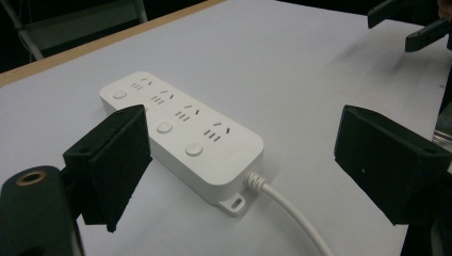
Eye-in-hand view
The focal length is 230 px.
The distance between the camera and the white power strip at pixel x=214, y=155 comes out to 19.6 cm.
